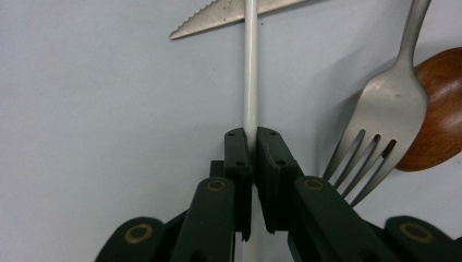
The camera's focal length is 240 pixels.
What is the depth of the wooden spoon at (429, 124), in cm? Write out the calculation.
True span ≈ 4.4 cm
Edges: (429, 58), (429, 167)
Span in pixels = 167 - 58 = 109 px
Distance = focal length · true span / span in pixels = 240 · 4.4 / 109 = 9.7 cm
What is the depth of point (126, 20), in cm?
10.1
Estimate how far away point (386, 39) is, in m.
0.103
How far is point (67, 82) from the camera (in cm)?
10.3
